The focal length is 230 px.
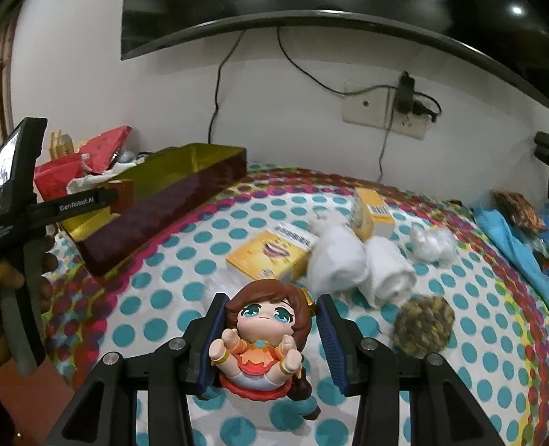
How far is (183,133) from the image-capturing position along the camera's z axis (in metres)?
0.547

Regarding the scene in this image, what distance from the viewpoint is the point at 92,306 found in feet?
0.578

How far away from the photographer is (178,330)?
17.1 cm

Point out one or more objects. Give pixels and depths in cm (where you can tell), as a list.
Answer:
- polka-dot cloth [462, 324]: 16.5 cm
- socket [383, 112]: 37.7 cm
- TV [334, 18]

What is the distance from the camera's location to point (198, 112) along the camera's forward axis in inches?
19.84

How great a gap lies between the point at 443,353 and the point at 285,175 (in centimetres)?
39.8

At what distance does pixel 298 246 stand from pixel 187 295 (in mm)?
118

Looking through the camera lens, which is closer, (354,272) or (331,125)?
(354,272)

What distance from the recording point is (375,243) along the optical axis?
0.685 feet

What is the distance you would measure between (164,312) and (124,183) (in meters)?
0.170

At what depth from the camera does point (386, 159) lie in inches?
16.84

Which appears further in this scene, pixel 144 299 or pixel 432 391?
pixel 144 299

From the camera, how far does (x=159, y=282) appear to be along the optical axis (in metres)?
0.216

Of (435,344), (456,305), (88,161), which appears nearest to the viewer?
(435,344)

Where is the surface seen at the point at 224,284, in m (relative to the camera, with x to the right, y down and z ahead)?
(-0.040, 0.049, 0.178)

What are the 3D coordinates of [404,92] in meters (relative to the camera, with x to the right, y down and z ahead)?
(0.221, -0.229, 0.308)

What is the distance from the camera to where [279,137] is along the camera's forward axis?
48.1 centimetres

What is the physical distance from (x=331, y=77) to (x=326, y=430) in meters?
0.508
